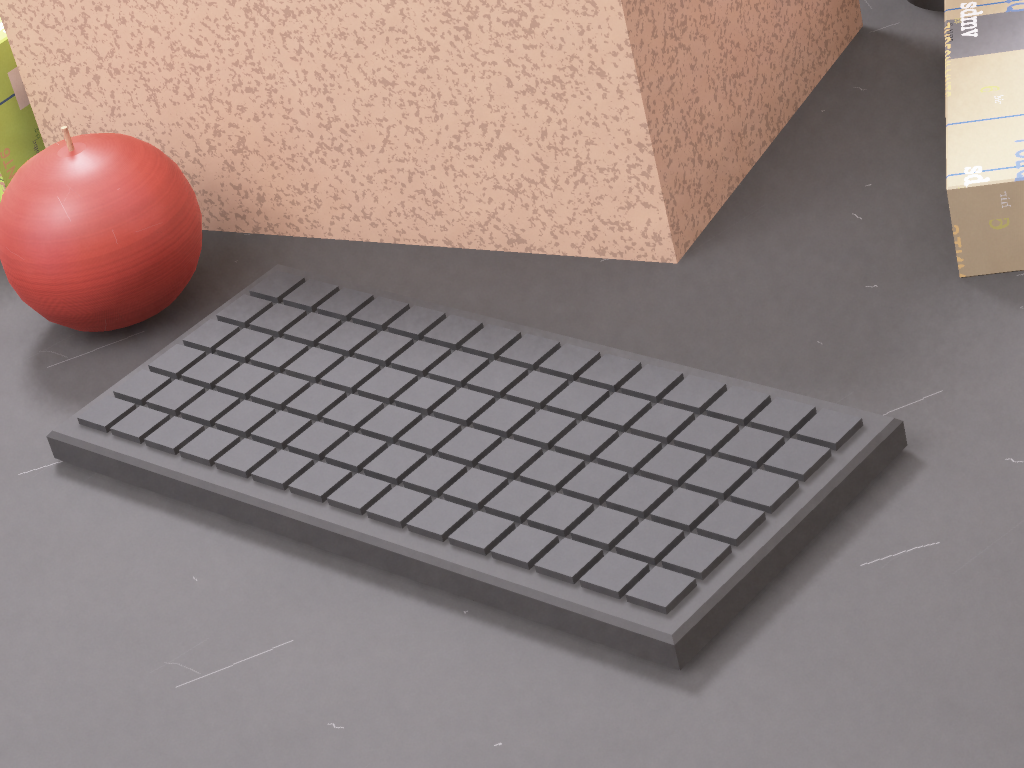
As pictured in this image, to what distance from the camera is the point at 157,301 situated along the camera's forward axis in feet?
3.57

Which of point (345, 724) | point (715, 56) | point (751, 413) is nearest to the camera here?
point (345, 724)

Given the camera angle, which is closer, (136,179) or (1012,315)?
(1012,315)

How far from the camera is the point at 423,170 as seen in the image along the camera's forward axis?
43.02 inches

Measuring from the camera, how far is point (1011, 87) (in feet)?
3.40

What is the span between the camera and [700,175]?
1.07m

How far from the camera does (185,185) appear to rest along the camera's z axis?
109.5cm

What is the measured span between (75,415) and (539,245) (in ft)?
0.65

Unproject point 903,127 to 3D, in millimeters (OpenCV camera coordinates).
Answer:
(160, -105, 1112)

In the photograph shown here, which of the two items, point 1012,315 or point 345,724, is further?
point 1012,315

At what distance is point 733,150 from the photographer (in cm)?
109.5

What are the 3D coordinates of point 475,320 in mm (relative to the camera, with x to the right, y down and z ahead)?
(-14, -24, 1022)

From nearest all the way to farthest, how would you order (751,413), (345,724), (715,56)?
(345,724) → (751,413) → (715,56)

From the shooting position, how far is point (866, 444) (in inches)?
35.57

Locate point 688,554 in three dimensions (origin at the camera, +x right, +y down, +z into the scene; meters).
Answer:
(0.056, 0.054, 0.868)

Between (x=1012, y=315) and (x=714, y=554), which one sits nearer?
(x=714, y=554)

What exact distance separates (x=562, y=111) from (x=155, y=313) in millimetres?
189

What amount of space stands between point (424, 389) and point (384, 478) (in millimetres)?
53

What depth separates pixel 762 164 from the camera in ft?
3.65

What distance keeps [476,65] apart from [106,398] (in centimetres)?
19.1

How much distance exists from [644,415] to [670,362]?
0.04 m

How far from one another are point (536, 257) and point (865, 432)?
21.9 cm

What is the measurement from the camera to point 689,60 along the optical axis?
41.47 inches
